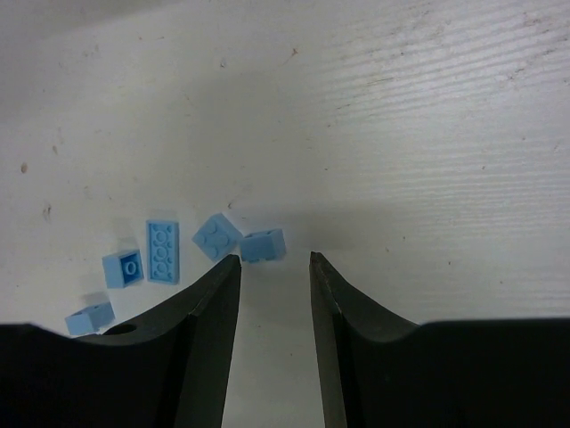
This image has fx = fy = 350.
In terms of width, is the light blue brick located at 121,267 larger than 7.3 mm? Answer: yes
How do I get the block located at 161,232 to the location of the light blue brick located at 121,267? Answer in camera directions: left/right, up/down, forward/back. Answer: 20 mm to the left, 17 mm down, 1 mm back
